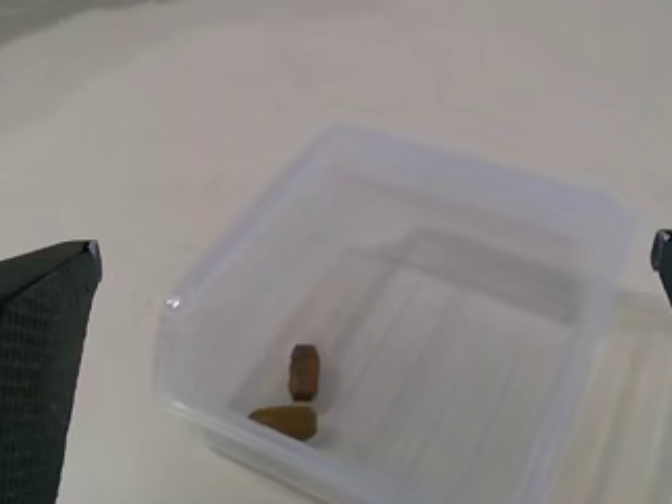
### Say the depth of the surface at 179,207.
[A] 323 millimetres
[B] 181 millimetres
[A] 323 millimetres

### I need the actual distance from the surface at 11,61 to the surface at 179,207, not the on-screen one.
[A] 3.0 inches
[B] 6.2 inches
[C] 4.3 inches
[B] 6.2 inches

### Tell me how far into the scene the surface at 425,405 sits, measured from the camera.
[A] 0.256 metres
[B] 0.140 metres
[A] 0.256 metres

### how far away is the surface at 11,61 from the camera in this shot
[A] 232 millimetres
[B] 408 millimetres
[B] 408 millimetres

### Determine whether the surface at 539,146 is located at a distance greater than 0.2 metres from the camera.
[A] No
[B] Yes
[B] Yes

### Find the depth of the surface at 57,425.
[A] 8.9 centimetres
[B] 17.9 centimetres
[A] 8.9 centimetres

